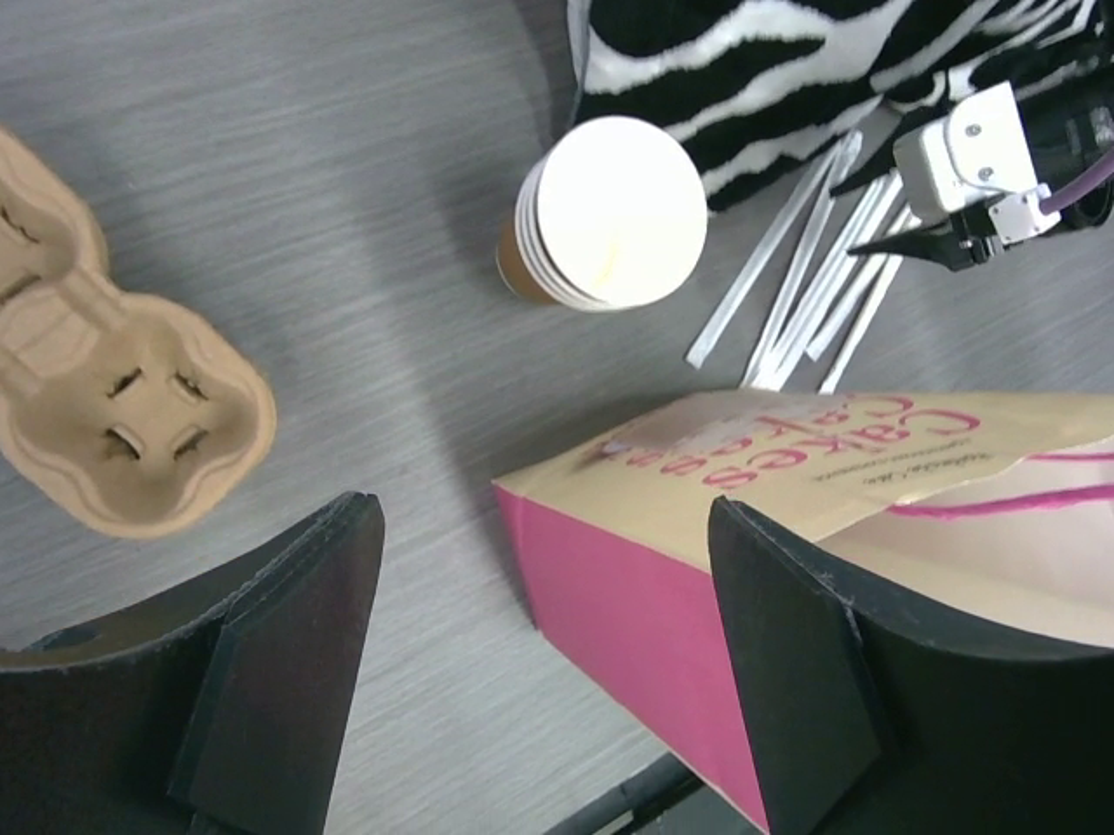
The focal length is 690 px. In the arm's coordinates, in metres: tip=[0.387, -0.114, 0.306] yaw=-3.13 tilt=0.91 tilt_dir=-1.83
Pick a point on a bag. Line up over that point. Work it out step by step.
Bag: pixel (926, 526)
Where the gripper would land: (390, 445)
Error right in the picture ≈ 0.286 m
Error up in the picture ≈ -0.044 m
Picture right, in the arm's axes = (cos(yaw), sin(yaw)) = (cos(-3.13), sin(-3.13)) = (-1.000, -0.012)
Picture up, in the arm's axes = (-sin(yaw), cos(yaw)) = (0.012, -1.000)
Move = error right × picture right + error up × picture up = 0.286 × (-1.000, -0.012) + (-0.044) × (0.012, -1.000) = (-0.287, 0.041) m
Target = tip + move = (0.387, -0.114) + (-0.287, 0.041) = (0.100, -0.073) m
Length of the move = √((-0.287)² + 0.041²) = 0.290 m
Lined up before the move (within 0.02 m)? 0.290 ≥ 0.02, so no
